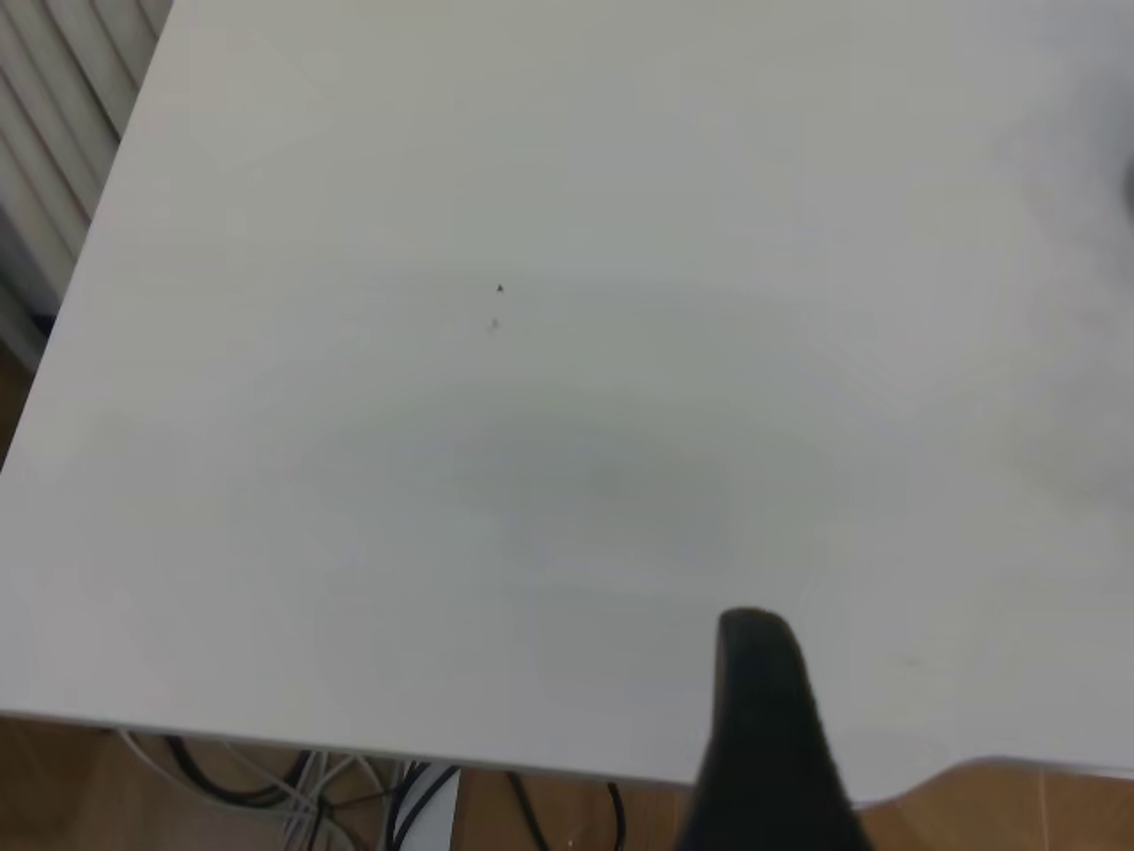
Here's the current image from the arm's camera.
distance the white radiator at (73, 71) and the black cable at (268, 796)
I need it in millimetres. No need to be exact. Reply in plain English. From the white radiator at (73, 71) to the black cable at (268, 796) it is 803 millimeters.
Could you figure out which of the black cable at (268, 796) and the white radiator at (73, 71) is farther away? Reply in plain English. As for the black cable at (268, 796) and the white radiator at (73, 71), the farther away is the black cable.
